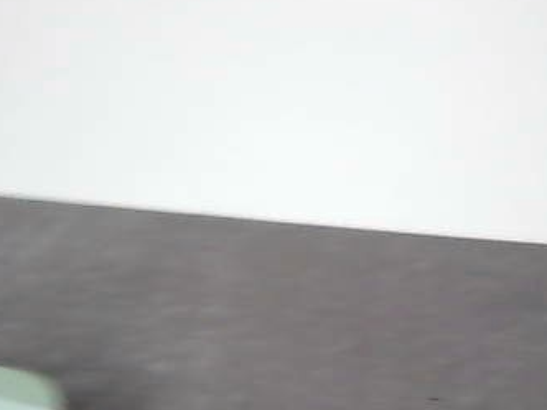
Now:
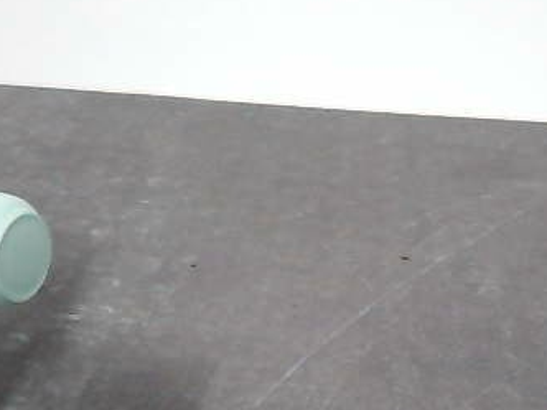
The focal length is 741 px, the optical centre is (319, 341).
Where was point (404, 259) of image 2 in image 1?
[434, 400]
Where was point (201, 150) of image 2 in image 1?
[252, 277]
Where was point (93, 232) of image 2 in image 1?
[153, 367]
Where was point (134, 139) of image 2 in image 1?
[192, 264]
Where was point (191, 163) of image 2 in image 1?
[243, 291]
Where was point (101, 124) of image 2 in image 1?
[163, 247]
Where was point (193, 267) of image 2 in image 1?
[240, 405]
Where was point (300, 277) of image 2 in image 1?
out of view
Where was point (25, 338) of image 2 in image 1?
out of view
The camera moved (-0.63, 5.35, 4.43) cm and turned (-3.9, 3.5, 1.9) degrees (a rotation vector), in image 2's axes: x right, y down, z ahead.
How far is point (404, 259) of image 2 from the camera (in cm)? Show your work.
Match in image 1: (434, 400)
Lens distortion: small
Without the rotation = (434, 400) rotated by (3.9, -3.5, -1.9) degrees = (389, 346)
Disparity in y = 346 - 259 = 87 px
Pixels from centre = 346 - 341 = 5 px
Depth = (focal length * move down - pixels from centre * move ahead) / disparity = (741 * 5.35 - 5 * 4.43) / 87 = (3964.35 - 22.15) / 87 = 3942.2 / 87 = 45.3 cm
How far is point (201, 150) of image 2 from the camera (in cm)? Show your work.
Match in image 1: (252, 277)
Lens distortion: small
Without the rotation = (252, 277) rotated by (3.9, -3.5, -1.9) degrees = (202, 228)
Disparity in y = 228 - 150 = 78 px
Pixels from centre = 228 - 341 = -113 px
Depth = (focal length * move down - pixels from centre * move ahead) / disparity = (741 * 5.35 - (-113) * 4.43) / 78 = (3964.35 - (-500.59)) / 78 = 4464.94 / 78 = 57.2 cm
